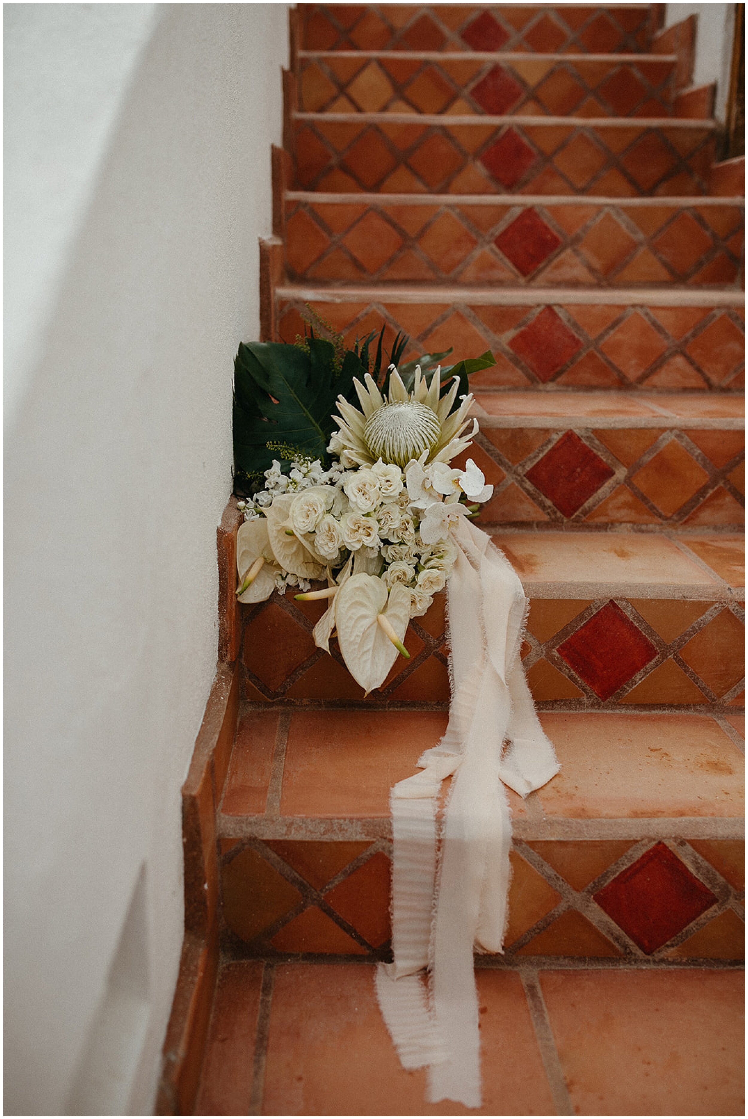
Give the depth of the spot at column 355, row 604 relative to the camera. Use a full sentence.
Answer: From where the picture was taken, the spot at column 355, row 604 is about 58.6 in away.
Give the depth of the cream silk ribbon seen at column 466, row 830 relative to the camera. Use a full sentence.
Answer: From where the picture was taken, the cream silk ribbon seen at column 466, row 830 is about 54.5 in away.
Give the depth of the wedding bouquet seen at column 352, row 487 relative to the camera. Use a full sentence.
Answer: From where the picture was taken, the wedding bouquet seen at column 352, row 487 is about 60.0 in away.
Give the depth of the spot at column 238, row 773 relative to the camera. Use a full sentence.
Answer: From where the picture was taken, the spot at column 238, row 773 is about 57.9 in away.
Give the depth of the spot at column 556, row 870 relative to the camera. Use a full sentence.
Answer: From where the picture was taken, the spot at column 556, row 870 is about 55.4 in away.
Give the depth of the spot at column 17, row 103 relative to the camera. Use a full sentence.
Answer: From where the picture was taken, the spot at column 17, row 103 is about 38.1 in away.
